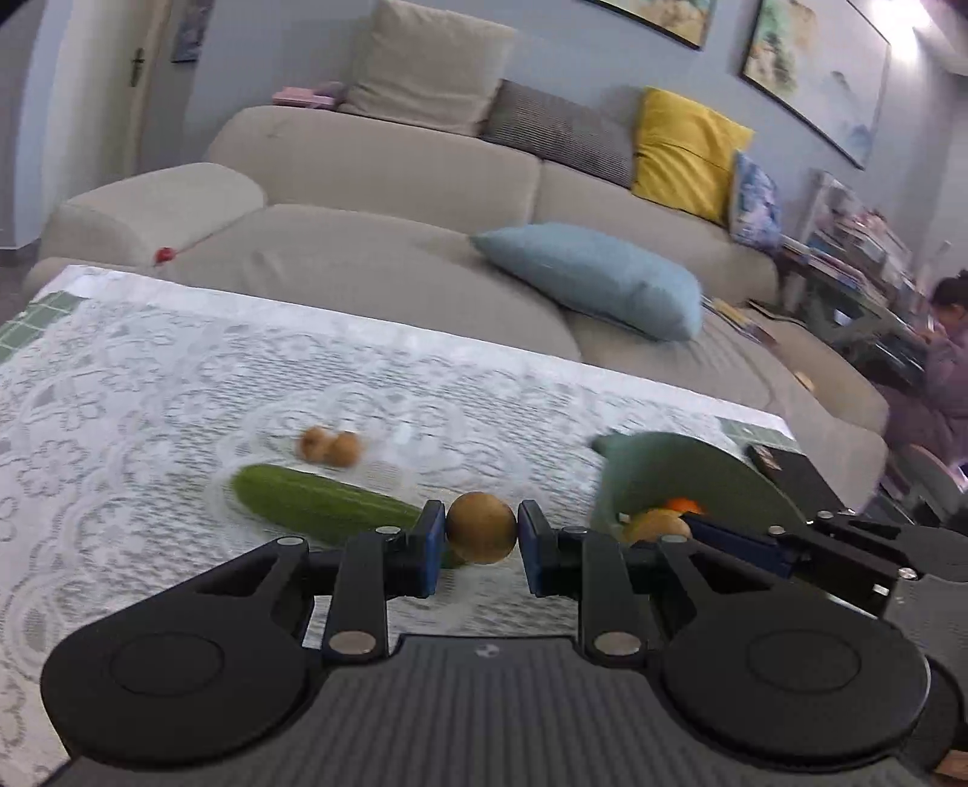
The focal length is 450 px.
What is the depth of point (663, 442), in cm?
33.7
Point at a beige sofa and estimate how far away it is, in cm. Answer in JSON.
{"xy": [376, 182], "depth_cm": 110.7}
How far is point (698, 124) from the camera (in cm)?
115.4
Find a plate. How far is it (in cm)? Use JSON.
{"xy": [684, 479], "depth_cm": 35.0}
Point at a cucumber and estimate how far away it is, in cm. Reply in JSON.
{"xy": [321, 506], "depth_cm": 25.2}
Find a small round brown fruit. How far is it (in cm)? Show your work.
Position in the image: (481, 527)
Opposite edges: (481, 492), (481, 564)
Size in the image = 564 − 492 = 72 px
Actual size ≈ 2.5 cm
Depth = focal length × actual size / size in the image = 450 × 2.5 / 72 = 15.6 cm
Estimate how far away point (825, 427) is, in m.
0.83
